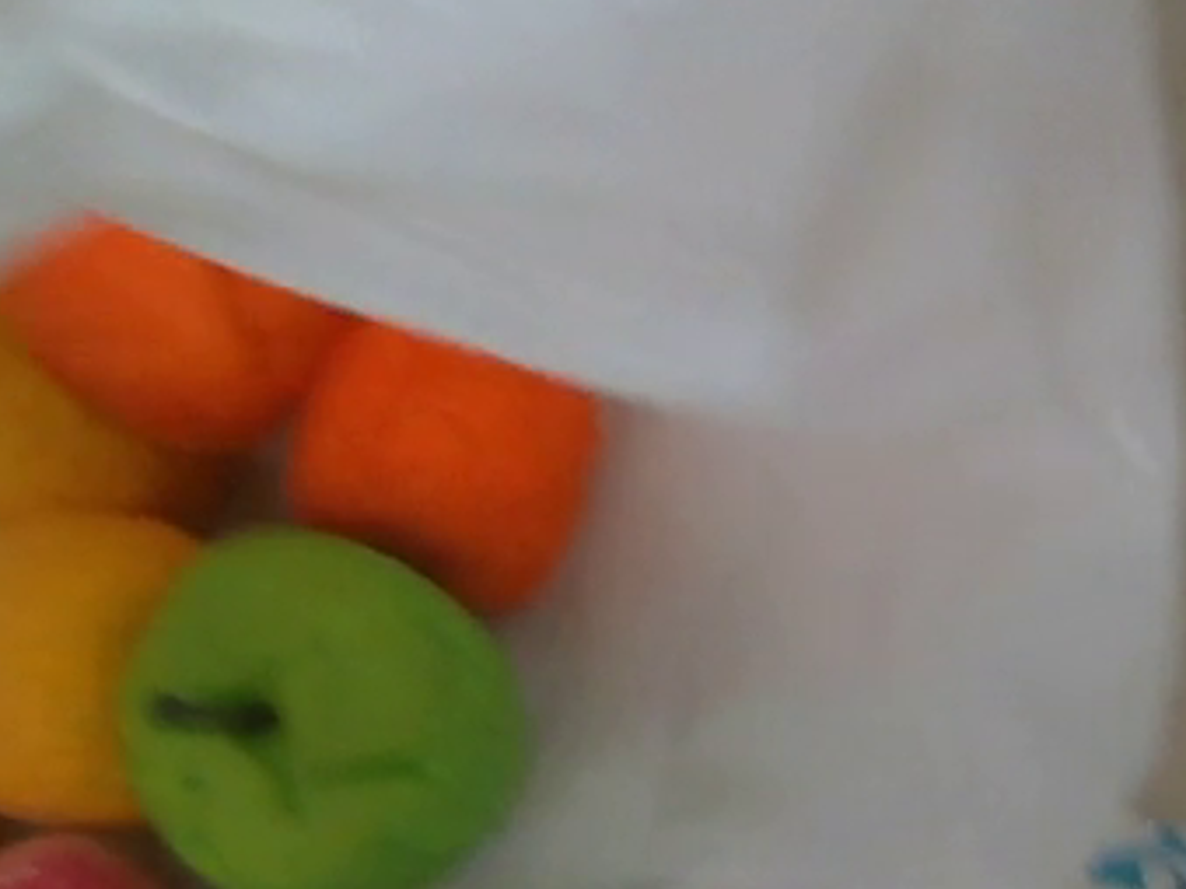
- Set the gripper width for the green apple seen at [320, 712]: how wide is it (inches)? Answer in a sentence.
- To grasp the green apple seen at [320, 712], the gripper must open about 3 in.
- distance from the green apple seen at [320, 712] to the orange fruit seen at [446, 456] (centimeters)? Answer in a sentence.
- Between the green apple seen at [320, 712] and the orange fruit seen at [446, 456], the distance is 6 cm.
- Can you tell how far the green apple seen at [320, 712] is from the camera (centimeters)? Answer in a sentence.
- The camera is separated from the green apple seen at [320, 712] by 23 cm.
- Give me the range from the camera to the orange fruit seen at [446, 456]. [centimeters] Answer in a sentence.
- Measured from the camera, the orange fruit seen at [446, 456] is 26 cm away.
